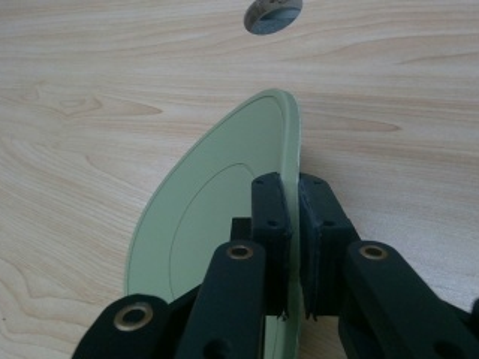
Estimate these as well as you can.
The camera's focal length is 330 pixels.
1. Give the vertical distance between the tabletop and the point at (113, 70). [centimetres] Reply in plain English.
It's 0.0cm up.
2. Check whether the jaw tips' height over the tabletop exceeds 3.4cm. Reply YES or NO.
YES
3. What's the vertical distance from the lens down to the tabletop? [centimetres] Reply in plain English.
It's 17.2cm up.
